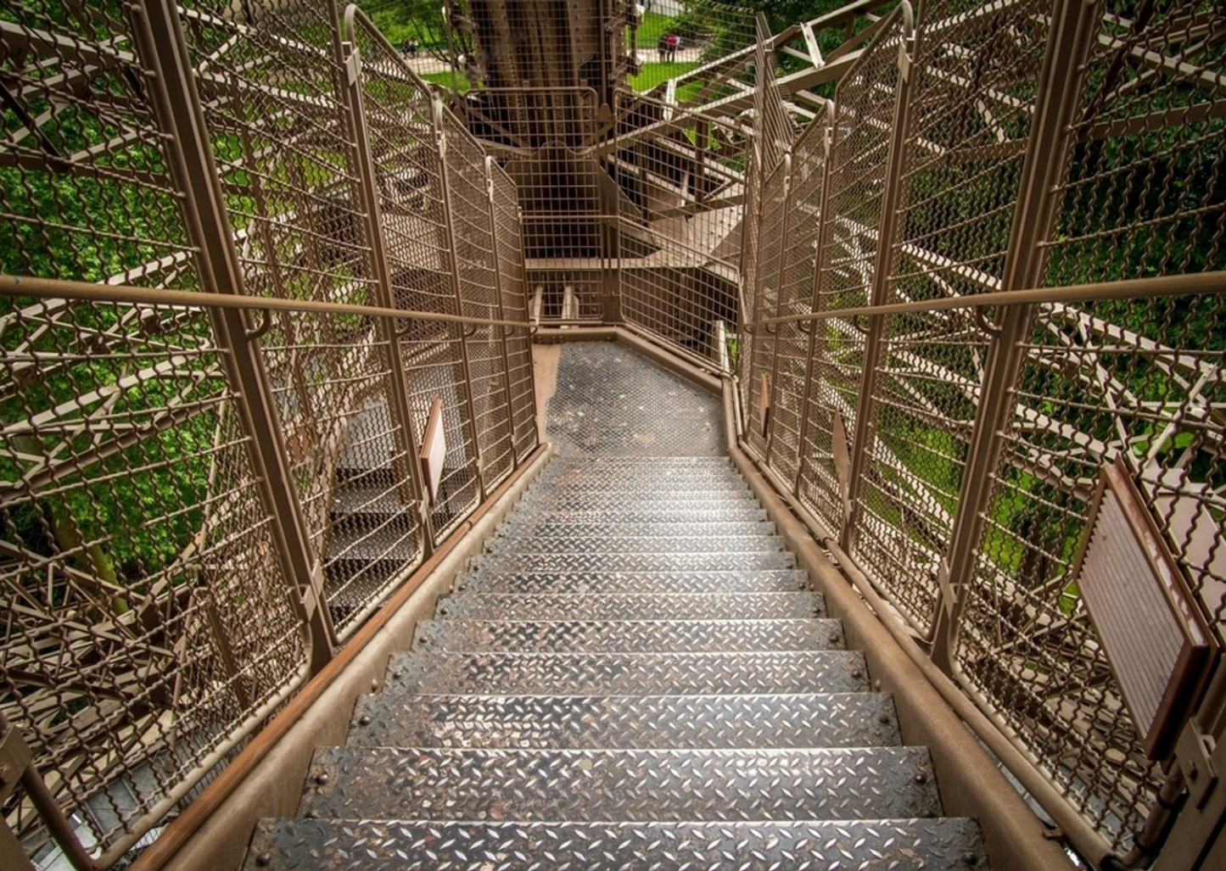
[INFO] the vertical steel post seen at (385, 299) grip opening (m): 0.06
